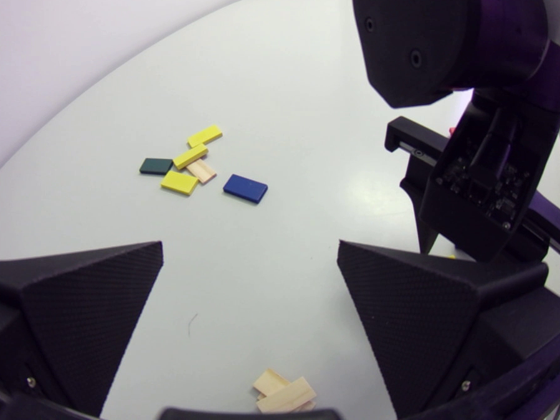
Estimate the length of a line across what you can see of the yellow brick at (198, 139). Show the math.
Real span: about 4.3 cm
Endpoints: (188, 145), (219, 129)
Span in the image = sqrt((219 - 188)^2 + (145 - 129)^2) = 35 px
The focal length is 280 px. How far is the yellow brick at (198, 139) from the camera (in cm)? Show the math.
Depth = focal length * real span / span in the image = 280 * 4.3 / 35 = 34.4 cm
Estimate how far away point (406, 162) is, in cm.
27.4
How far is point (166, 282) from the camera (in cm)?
23.9
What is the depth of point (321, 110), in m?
0.35
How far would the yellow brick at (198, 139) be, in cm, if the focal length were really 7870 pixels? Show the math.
Depth = focal length * real span / span in the image = 7870 * 4.3 / 35 = 966.9 cm
